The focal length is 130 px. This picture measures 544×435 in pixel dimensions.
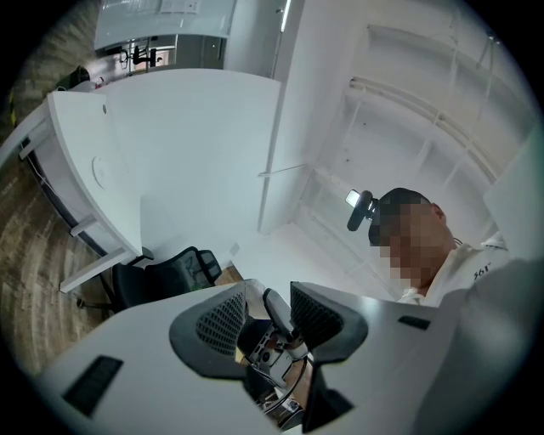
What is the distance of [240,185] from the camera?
5.071 feet

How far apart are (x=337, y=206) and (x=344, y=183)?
1.459ft

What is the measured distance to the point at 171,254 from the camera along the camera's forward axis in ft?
4.755

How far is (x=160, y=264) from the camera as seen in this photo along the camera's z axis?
1.015 meters

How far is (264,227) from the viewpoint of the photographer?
8.269 feet

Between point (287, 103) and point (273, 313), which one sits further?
point (287, 103)

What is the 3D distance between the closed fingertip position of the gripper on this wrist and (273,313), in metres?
0.130

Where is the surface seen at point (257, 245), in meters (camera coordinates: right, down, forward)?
(-0.274, 0.560, 2.522)

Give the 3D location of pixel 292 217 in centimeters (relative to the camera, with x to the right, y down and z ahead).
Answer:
(50.8, -0.3, 306.0)

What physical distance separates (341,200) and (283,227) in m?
1.388

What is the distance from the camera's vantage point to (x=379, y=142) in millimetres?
1466

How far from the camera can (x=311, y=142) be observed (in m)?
1.748

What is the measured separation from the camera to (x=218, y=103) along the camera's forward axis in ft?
2.582

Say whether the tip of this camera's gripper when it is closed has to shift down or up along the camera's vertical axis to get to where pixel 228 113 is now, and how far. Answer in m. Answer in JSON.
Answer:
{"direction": "up", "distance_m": 0.960}

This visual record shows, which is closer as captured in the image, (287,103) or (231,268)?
(287,103)

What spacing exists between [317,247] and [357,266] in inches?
36.69

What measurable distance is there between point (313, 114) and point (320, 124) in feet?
0.897

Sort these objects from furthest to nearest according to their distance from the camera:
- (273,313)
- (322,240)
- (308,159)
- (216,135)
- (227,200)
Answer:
(322,240) → (308,159) → (227,200) → (216,135) → (273,313)

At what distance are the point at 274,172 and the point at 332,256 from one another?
2.131 meters

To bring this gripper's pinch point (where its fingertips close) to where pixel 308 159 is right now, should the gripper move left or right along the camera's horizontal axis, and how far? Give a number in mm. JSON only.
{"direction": "right", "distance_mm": 594}

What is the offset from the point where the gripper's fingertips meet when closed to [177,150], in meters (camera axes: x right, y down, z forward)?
(-0.781, -0.605, 0.731)

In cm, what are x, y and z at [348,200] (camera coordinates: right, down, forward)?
(109.9, -24.5, 166.1)

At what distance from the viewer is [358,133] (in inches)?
64.86

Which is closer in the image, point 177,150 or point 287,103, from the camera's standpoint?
point 177,150

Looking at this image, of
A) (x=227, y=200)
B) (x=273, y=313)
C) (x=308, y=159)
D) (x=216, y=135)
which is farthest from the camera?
(x=308, y=159)

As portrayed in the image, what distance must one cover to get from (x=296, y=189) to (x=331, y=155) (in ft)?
2.948

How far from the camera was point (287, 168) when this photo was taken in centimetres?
182.1
